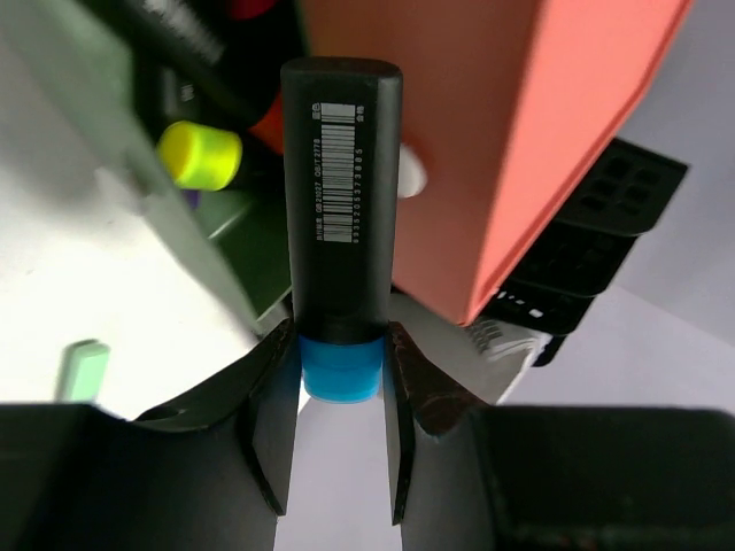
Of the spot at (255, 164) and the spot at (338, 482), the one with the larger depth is the spot at (338, 482).
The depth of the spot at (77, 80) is 11.8 cm.
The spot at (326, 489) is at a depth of 75.2 cm.
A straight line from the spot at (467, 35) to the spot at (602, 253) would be 34.6 cm long.
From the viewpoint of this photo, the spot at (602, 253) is 39.3 cm away.
